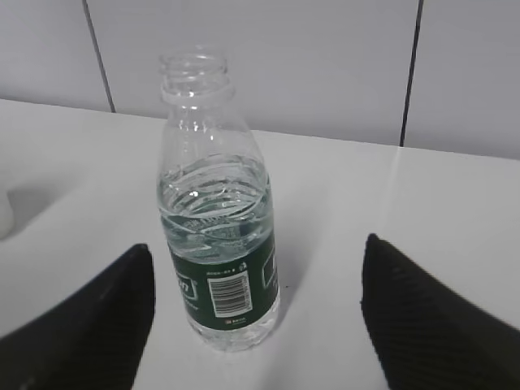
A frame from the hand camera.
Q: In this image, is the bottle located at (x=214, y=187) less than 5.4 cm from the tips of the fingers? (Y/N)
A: N.
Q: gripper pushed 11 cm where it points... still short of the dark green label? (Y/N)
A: N.
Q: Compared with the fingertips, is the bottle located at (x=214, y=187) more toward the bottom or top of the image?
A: The bottle located at (x=214, y=187) is closer to the top edge than the fingertips.
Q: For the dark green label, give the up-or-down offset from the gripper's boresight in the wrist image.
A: Measured in the wrist cam image, the dark green label's vertical distance from the end effector's aim line is 7.3 cm down.
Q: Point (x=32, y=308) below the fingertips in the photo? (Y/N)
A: Y.
